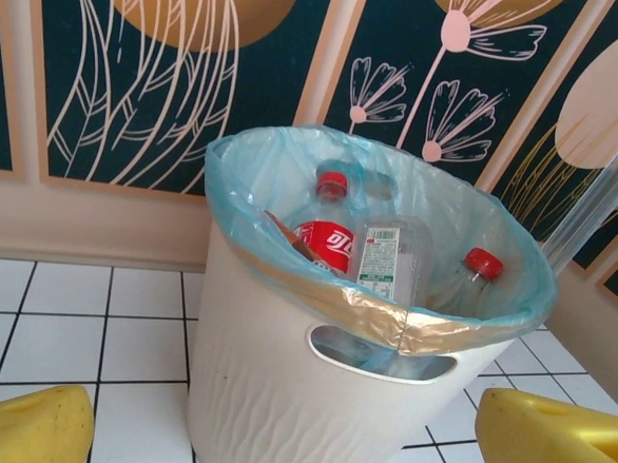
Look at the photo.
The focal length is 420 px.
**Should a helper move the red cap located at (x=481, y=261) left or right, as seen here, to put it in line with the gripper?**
left

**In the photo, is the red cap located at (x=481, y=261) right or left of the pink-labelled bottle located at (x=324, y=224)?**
right

